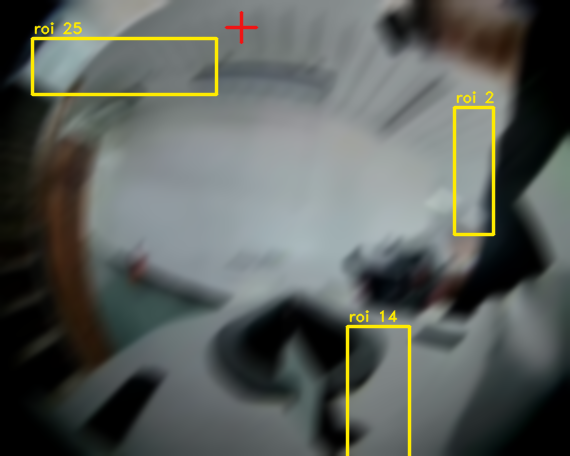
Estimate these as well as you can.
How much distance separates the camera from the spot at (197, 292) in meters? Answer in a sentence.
It's 1.44 m away.

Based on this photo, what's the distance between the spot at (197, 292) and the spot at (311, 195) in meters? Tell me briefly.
Somewhere around 1.73 m.

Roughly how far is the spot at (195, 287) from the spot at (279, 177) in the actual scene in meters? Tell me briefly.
Best guess: 1.60 m.

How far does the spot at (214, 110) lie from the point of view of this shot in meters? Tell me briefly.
Roughly 1.32 m from the viewpoint.

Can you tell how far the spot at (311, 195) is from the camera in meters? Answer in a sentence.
It's roughly 1.40 m from the lens.

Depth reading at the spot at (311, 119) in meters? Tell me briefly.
Close to 1.35 m.

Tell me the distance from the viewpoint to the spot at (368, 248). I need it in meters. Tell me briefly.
Looks like 1.43 m.

